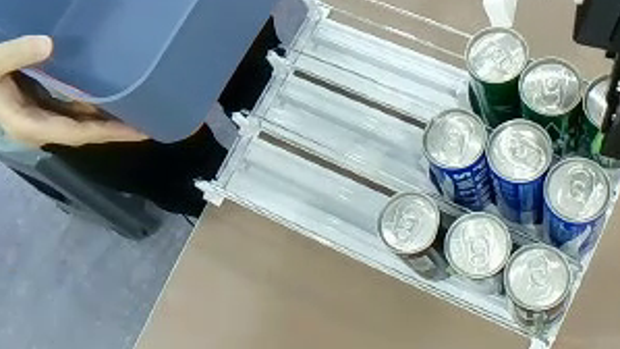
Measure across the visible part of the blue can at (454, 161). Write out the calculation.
Physical size ≈ 4.5 cm
Opposite edges: (427, 164), (485, 158)
Apparent size = sqrt((485 - 427)^2 + (164 - 158)^2) = 58 px
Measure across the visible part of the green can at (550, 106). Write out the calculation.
Physical size ≈ 4.6 cm
Opposite edges: (521, 106), (579, 106)
Apparent size = 579 - 521 = 58 px
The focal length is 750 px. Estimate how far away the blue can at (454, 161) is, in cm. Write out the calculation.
Distance = focal length * physical size / apparent size = 750 * 4.5 / 58 = 58.2 cm
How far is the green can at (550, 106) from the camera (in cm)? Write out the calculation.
Distance = focal length * physical size / apparent size = 750 * 4.6 / 58 = 59.5 cm
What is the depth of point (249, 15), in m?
0.544
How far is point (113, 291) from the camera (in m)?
1.701
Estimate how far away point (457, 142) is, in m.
0.584
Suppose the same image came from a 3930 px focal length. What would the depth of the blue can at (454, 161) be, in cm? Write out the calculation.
Distance = focal length * physical size / apparent size = 3930 * 4.5 / 58 = 304.9 cm
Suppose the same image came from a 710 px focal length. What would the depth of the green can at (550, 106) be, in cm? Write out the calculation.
Distance = focal length * physical size / apparent size = 710 * 4.6 / 58 = 56.3 cm
